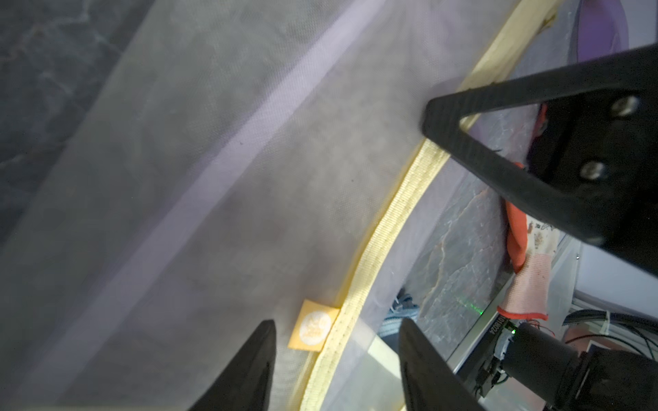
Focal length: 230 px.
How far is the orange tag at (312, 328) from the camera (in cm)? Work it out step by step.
True size: about 2.5 cm
Edge pixels: (305, 350), (321, 305)
Size in pixels = sqrt((321 - 305)^2 + (350 - 305)^2) = 48 px
Distance = focal length * true size / size in pixels = 230 * 2.5 / 48 = 12.0 cm
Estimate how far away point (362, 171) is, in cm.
11.9
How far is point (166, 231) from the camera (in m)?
0.08
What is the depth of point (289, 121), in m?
0.10
